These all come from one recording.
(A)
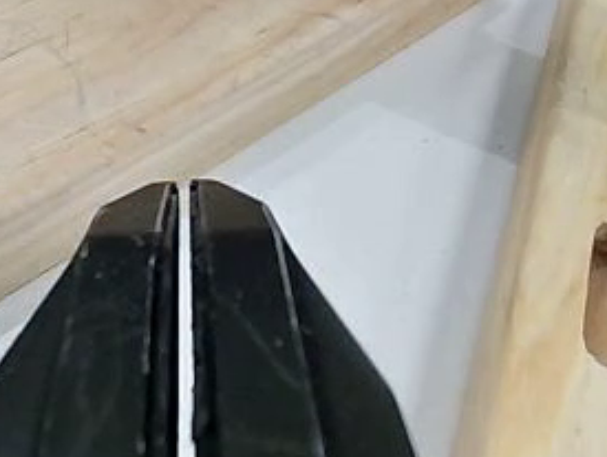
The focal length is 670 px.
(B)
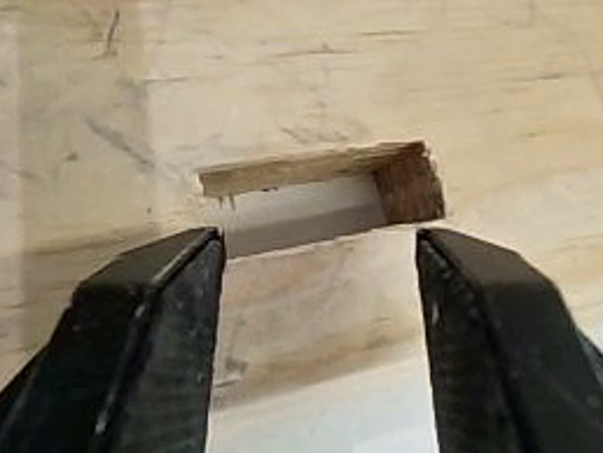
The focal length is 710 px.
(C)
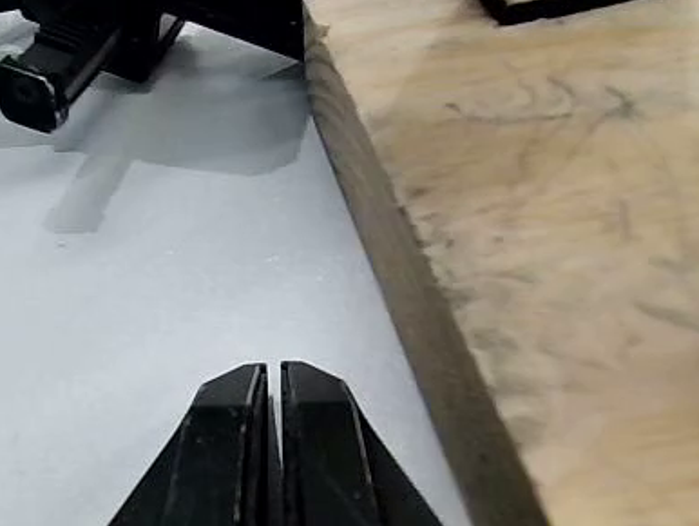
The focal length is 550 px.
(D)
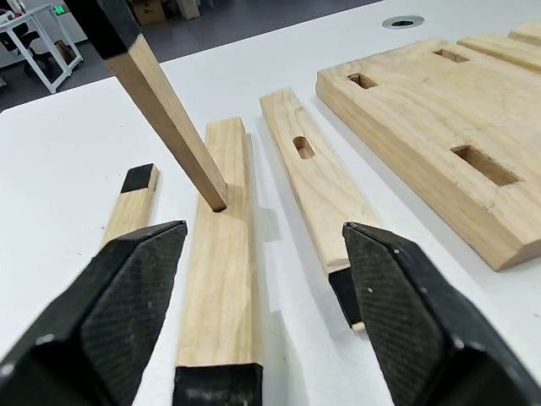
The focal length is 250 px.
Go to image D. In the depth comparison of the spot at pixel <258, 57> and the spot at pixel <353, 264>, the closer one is the spot at pixel <353, 264>.
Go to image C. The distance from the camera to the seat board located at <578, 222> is 9 cm.
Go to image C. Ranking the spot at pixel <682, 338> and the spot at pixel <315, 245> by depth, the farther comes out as the spot at pixel <315, 245>.
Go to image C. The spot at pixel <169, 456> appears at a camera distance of 7 cm.
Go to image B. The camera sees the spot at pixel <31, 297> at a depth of 10 cm.
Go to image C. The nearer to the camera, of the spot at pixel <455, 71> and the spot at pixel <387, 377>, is the spot at pixel <387, 377>.
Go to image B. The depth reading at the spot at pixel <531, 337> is 7 cm.
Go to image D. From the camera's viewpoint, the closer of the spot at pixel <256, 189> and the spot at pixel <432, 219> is the spot at pixel <432, 219>.
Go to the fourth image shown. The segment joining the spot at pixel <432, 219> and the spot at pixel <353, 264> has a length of 10 cm.
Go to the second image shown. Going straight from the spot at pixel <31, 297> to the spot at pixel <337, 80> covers 6 cm.
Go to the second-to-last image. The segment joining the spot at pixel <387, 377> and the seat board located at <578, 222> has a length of 4 cm.
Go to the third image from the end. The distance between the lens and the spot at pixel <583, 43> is 14 cm.
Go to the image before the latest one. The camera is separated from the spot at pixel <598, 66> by 12 cm.
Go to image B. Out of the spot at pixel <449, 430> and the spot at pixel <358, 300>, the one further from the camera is the spot at pixel <358, 300>.
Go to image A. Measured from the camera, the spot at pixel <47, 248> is 14 cm away.
